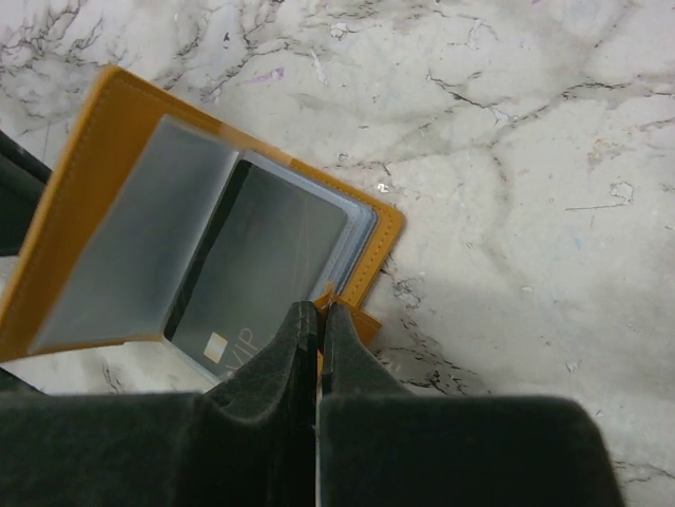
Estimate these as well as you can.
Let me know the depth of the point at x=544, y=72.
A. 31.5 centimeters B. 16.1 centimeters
B
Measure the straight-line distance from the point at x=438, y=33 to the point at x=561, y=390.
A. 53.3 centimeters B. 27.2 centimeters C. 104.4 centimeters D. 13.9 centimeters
D
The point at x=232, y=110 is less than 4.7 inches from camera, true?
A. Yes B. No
B
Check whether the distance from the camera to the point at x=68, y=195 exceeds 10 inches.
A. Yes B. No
B
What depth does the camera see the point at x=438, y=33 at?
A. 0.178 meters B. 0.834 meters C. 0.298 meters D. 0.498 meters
A
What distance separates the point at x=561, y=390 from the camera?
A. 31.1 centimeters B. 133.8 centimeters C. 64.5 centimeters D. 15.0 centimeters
D
